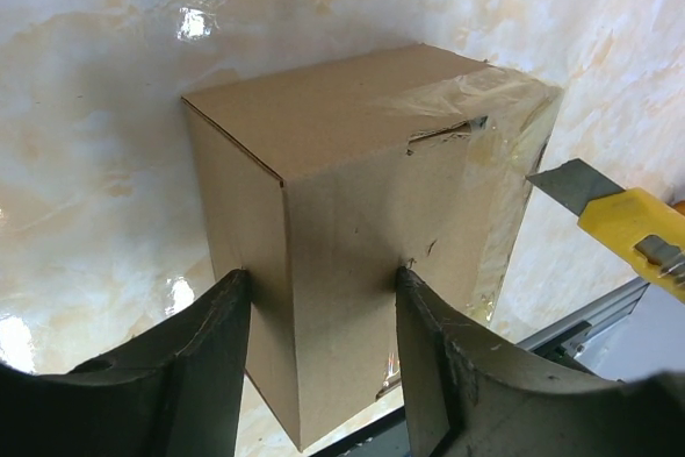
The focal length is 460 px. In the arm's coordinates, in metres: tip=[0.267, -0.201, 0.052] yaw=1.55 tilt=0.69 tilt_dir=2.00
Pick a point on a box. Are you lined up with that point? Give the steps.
Box: pixel (345, 170)
Where the gripper would land, going straight down: (322, 281)
Offset right in the image: about -0.007 m (measured parallel to the ground, though from here the point appears right of the landing spot)
Offset up in the image: about 0.051 m
Image right, in the arm's axes = (cos(yaw), sin(yaw)) = (cos(1.55), sin(1.55)) = (0.021, 1.000)
Image up, in the arm's axes = (-sin(yaw), cos(yaw)) = (-1.000, 0.021)
Move = offset right * image right + offset up * image up = -0.007 * (0.021, 1.000) + 0.051 * (-1.000, 0.021) = (-0.051, -0.006) m
Target = tip + move = (0.267, -0.201) + (-0.051, -0.006) = (0.216, -0.207) m
Length of the move = sqrt((-0.051)^2 + (-0.006)^2) = 0.051 m
Lined up (within 0.02 m)? 0.051 >= 0.02, so no
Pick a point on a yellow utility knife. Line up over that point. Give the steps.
Yellow utility knife: pixel (629, 221)
Where the gripper would land, going straight down: (322, 281)
Offset right in the image: about 0.080 m
Offset up in the image: about 0.021 m
Image right, in the arm's axes = (cos(yaw), sin(yaw)) = (cos(1.55), sin(1.55)) = (0.021, 1.000)
Image up, in the arm's axes = (-sin(yaw), cos(yaw)) = (-1.000, 0.021)
Move = offset right * image right + offset up * image up = 0.080 * (0.021, 1.000) + 0.021 * (-1.000, 0.021) = (-0.019, 0.080) m
Target = tip + move = (0.267, -0.201) + (-0.019, 0.080) = (0.248, -0.121) m
Length of the move = sqrt((-0.019)^2 + 0.080^2) = 0.082 m
Lined up to begin with (within 0.02 m)? 0.082 >= 0.02, so no
